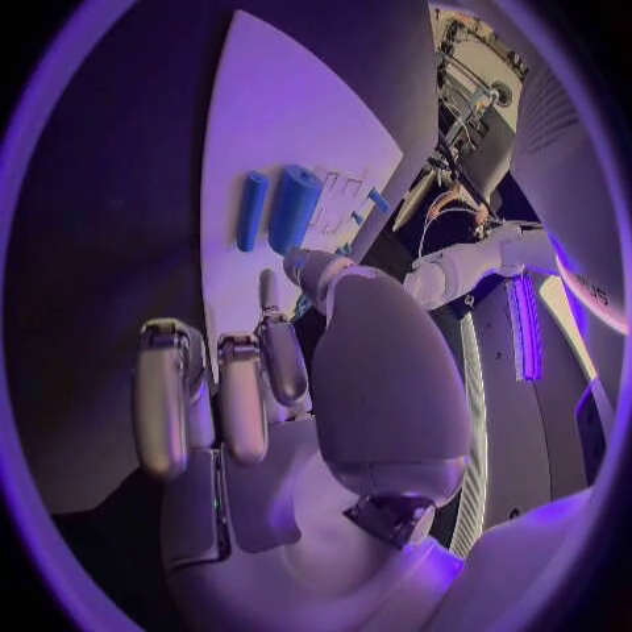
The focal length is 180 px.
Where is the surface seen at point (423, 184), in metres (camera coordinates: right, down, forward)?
(1.024, -0.948, 1.256)

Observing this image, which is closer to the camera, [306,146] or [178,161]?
[178,161]

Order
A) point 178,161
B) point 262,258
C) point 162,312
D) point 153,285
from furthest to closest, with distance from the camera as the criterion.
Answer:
point 262,258, point 162,312, point 153,285, point 178,161

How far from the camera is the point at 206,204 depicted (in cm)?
9.1

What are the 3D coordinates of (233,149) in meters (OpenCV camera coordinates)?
(-0.045, -0.077, 0.080)

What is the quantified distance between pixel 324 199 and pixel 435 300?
0.36 m

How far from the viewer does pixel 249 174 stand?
0.10 metres

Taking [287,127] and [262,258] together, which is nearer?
[287,127]

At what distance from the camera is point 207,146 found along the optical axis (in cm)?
6.8

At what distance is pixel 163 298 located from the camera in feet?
0.35

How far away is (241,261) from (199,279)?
42mm

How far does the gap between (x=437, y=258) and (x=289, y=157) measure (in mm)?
430

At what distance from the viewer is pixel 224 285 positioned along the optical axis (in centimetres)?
15.7

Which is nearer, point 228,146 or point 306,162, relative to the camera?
point 228,146

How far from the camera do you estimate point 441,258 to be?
371mm

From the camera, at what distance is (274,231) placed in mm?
145

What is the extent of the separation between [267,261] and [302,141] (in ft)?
0.36

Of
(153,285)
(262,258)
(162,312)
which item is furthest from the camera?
(262,258)

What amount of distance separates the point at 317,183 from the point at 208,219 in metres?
0.08

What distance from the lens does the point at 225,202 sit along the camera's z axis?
0.333 ft

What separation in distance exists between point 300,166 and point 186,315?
0.486 feet

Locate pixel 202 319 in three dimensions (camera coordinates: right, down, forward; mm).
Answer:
(-114, 4, 165)

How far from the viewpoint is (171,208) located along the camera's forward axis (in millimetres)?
76
